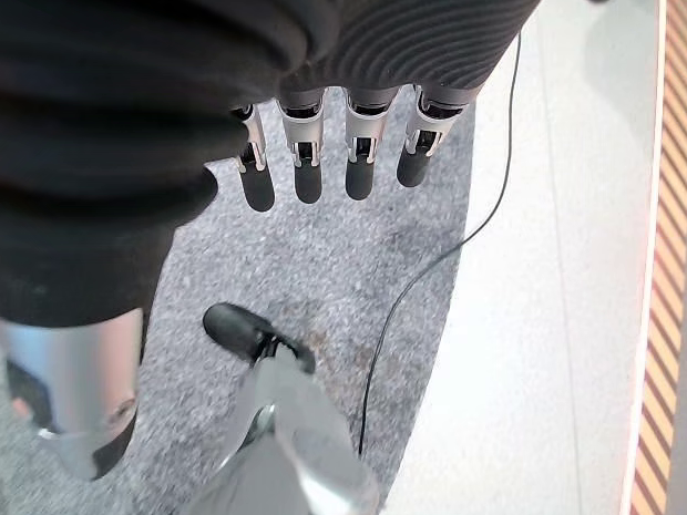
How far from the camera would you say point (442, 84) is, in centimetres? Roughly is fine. roughly 10 centimetres
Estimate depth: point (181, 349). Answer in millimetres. roughly 535 millimetres
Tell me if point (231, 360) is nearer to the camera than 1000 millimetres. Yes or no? yes
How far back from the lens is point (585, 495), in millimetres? roughly 632 millimetres
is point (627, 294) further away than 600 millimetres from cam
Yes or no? yes
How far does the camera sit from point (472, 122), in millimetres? roughly 741 millimetres
